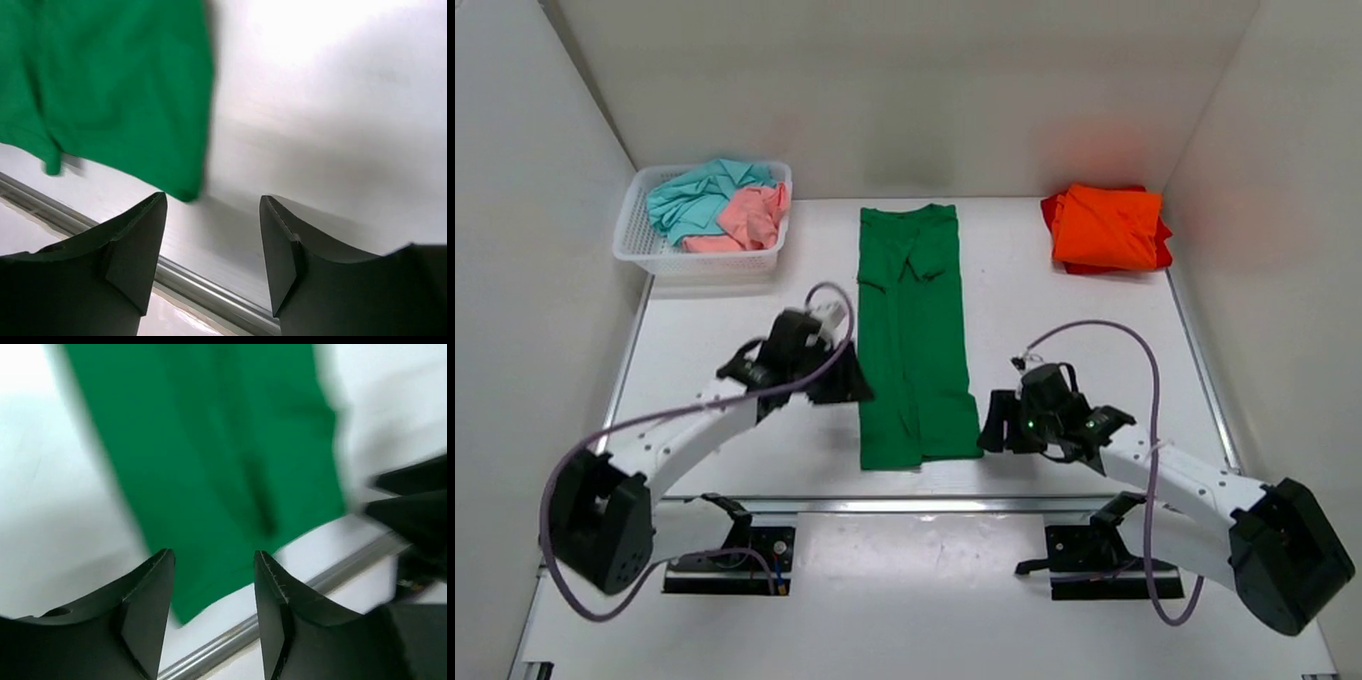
Prompt: I want to know how far the green cloth at [215, 432] is from the camera. I need it in mm. Tell me briefly.
Response: The camera is 221 millimeters from the green cloth at [215, 432].

Prompt: What is the distance between the camera and the point at [307, 586] (mm)? Tell me briefly.
Response: I'd estimate 97 millimeters.

Prompt: I want to know how far the point at [326, 405] is from the camera. I need it in mm. Tell me briefly.
Response: I'd say 271 millimeters.

Prompt: How far off is the point at [241, 551] from whoever took this picture (mm)? Tell me briefly.
Response: It's roughly 263 millimeters from the lens.

